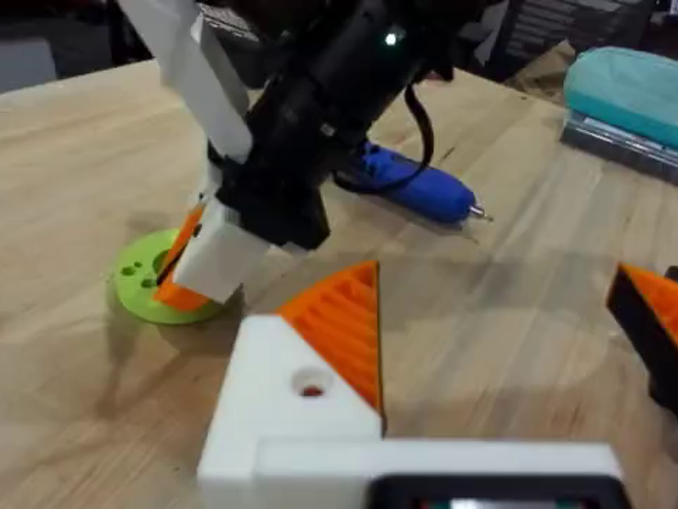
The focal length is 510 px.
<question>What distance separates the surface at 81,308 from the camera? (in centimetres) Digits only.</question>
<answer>36.6</answer>
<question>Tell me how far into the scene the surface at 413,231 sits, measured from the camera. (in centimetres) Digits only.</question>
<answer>49.9</answer>
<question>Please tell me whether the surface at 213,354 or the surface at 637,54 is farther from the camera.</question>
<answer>surface at 637,54</answer>
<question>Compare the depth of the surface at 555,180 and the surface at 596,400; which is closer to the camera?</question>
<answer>surface at 596,400</answer>
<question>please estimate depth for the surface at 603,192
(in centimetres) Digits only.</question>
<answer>62.6</answer>
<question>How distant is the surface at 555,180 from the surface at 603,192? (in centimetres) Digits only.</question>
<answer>6.2</answer>
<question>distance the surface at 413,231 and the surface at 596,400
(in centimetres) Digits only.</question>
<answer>22.2</answer>
